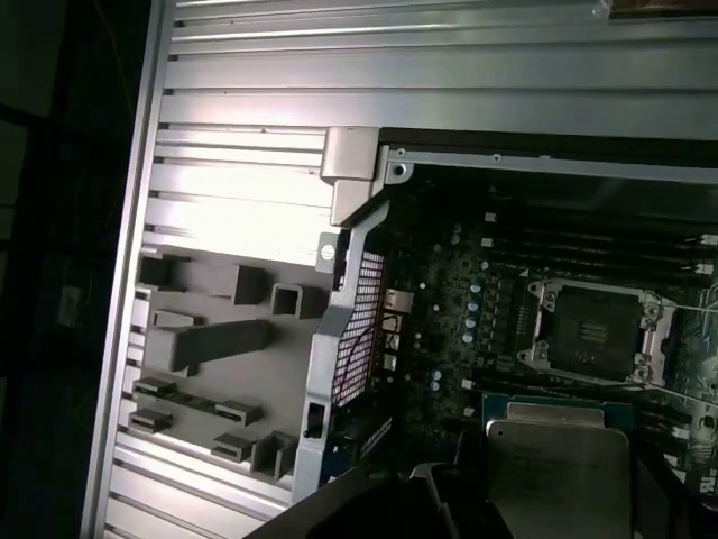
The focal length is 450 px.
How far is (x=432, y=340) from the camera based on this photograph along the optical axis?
0.994 feet

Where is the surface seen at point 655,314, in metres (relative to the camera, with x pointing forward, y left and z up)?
(0.259, -0.176, -0.022)

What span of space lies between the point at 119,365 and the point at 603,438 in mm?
401

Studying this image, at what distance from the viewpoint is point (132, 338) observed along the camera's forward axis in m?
0.399

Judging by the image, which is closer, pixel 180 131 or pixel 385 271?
pixel 385 271

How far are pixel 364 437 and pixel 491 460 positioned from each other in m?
0.148

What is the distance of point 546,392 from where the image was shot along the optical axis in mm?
279

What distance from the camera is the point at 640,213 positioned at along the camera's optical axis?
10.07 inches

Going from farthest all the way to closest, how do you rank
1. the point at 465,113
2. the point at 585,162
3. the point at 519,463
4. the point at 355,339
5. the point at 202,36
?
the point at 202,36 → the point at 465,113 → the point at 355,339 → the point at 585,162 → the point at 519,463

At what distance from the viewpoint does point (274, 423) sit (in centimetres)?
34.6

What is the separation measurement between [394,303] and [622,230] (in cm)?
14.6

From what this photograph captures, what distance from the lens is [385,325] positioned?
0.295 metres

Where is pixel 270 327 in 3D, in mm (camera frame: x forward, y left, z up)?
(351, 68, -39)

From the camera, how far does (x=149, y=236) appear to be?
1.316 ft

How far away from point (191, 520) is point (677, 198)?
1.314 ft

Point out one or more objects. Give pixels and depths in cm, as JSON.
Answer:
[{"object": "pale square plate", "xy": [558, 465], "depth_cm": 10.5}]

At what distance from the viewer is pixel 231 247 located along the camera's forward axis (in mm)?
369

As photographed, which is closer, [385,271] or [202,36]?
[385,271]
